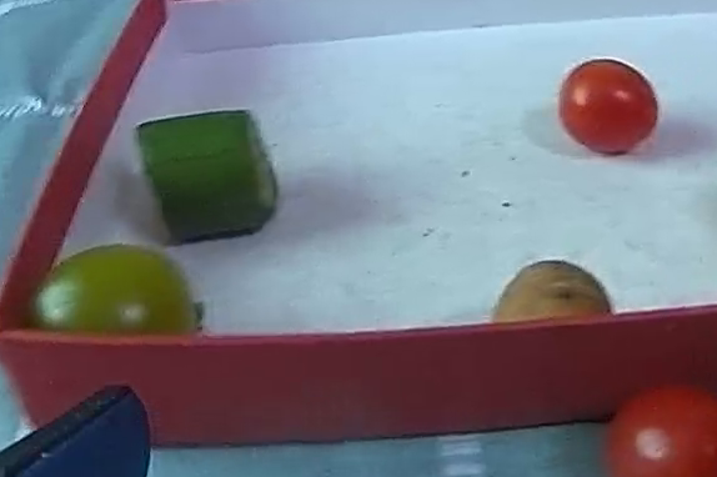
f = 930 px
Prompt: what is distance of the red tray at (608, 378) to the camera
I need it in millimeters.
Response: Close to 169 mm.

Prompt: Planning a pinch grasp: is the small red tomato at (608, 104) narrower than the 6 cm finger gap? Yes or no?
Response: yes

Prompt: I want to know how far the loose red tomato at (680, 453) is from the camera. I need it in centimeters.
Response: Estimated at 15.2 cm.

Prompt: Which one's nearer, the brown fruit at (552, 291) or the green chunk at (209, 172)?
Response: Should be the brown fruit.

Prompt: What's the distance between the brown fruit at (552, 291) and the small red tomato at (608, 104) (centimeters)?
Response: They're about 8.5 cm apart.

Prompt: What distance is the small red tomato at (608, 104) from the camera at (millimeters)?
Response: Depth: 248 mm.

